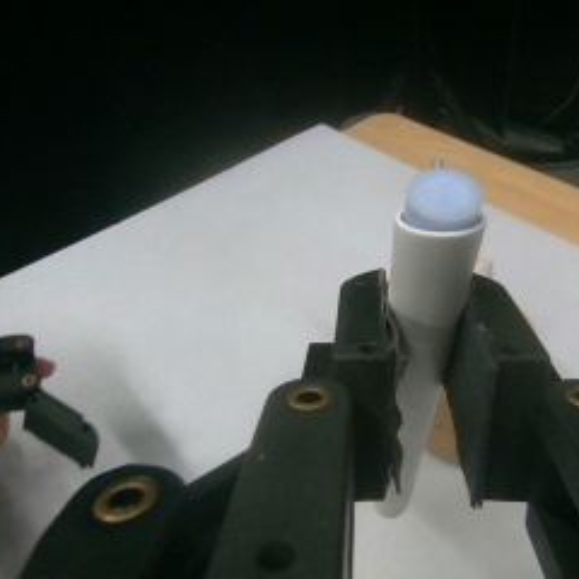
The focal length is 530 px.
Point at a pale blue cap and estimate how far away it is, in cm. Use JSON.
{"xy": [442, 199], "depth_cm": 8.0}
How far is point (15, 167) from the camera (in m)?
0.753
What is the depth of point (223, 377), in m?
0.350
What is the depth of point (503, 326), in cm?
8.3
